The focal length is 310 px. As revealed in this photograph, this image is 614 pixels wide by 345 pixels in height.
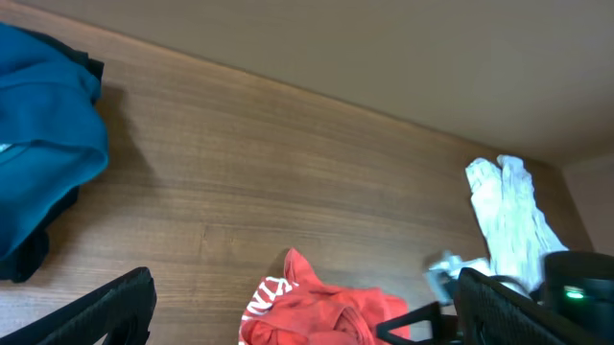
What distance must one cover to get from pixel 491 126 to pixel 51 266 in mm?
811

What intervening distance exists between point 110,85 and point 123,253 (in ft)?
0.785

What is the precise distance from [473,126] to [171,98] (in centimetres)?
62.7

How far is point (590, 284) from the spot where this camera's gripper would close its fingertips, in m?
0.236

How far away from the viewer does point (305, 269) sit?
16.74 inches

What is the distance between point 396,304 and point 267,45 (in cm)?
44.7

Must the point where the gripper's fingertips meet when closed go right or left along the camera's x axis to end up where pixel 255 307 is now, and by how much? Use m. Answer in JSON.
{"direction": "left", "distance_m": 0.062}

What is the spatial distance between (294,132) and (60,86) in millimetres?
322

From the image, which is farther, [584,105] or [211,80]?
[584,105]

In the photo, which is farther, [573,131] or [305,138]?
[573,131]

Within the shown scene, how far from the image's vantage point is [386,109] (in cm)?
64.8

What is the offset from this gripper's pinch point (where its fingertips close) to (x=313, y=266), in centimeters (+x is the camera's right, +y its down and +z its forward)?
(0.9, 10.1, 35.2)

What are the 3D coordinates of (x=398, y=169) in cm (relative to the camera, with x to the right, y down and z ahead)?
(17.7, -0.8, 60.7)

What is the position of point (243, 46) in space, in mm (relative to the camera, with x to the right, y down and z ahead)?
(-104, -205, 500)

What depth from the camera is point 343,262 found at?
0.472 meters

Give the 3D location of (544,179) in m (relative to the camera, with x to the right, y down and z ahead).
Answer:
(0.635, 0.017, 0.825)

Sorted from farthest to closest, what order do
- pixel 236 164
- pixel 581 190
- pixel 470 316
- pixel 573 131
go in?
pixel 581 190 → pixel 573 131 → pixel 236 164 → pixel 470 316

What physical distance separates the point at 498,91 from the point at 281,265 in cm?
52.1

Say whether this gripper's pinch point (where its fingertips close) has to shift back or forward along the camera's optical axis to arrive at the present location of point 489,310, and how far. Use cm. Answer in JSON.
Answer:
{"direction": "back", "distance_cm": 1.7}

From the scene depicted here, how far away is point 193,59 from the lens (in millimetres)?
513

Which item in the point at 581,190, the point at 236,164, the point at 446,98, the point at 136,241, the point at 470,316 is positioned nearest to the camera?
the point at 470,316

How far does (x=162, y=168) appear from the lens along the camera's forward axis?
0.417 meters

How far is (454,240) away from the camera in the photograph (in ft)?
1.939

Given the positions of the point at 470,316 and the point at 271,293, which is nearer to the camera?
the point at 470,316

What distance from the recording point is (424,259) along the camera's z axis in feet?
1.774

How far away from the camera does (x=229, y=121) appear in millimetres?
492

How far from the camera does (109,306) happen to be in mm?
74
